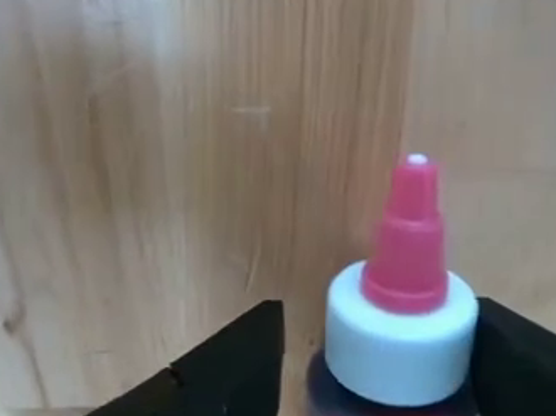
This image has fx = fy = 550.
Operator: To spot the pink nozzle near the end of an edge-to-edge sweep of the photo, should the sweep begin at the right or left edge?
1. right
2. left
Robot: 2
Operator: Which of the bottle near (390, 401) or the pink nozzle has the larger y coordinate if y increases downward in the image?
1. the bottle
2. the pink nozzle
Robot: 1
